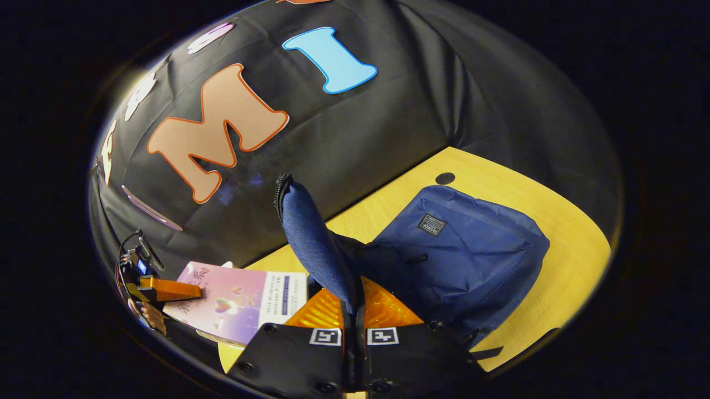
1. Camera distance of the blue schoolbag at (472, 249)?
19.8 centimeters
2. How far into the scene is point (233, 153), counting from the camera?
33.3 centimeters
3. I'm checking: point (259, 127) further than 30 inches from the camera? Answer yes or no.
no
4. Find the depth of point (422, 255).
22.9 centimeters
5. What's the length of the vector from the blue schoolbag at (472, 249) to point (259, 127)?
48.2 centimeters
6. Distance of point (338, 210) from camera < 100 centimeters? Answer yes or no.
yes
